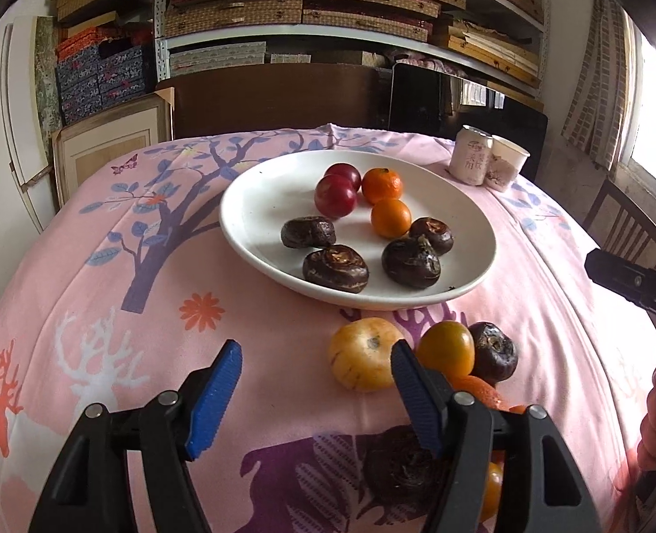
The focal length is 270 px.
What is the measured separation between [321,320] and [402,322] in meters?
0.056

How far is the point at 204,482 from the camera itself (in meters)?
0.095

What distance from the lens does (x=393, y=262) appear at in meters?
0.191

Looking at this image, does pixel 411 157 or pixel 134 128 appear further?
pixel 134 128

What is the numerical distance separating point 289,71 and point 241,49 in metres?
0.227

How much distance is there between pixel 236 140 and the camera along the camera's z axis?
0.423m

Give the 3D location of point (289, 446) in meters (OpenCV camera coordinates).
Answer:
(-0.019, 0.094, 0.119)

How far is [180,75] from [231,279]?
3.635ft

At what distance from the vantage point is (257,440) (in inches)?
4.67

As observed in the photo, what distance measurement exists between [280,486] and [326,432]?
3.9 cm

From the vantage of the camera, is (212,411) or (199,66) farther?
(199,66)

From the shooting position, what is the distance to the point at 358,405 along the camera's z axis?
13.9 cm

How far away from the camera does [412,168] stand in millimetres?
321

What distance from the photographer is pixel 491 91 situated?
89.4 cm

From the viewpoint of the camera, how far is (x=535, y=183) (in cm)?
119.0

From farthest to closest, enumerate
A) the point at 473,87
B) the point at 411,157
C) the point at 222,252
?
1. the point at 473,87
2. the point at 411,157
3. the point at 222,252

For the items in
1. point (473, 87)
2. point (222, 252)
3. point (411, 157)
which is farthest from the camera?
point (473, 87)

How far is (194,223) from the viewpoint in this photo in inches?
9.77

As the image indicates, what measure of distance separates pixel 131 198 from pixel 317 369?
32.7 centimetres

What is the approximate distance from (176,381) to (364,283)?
0.442 ft

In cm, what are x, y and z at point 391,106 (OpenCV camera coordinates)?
(25.7, -63.2, 92.1)

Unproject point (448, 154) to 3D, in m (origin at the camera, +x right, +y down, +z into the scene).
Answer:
(0.249, -0.232, 0.491)

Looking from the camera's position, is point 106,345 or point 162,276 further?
point 162,276
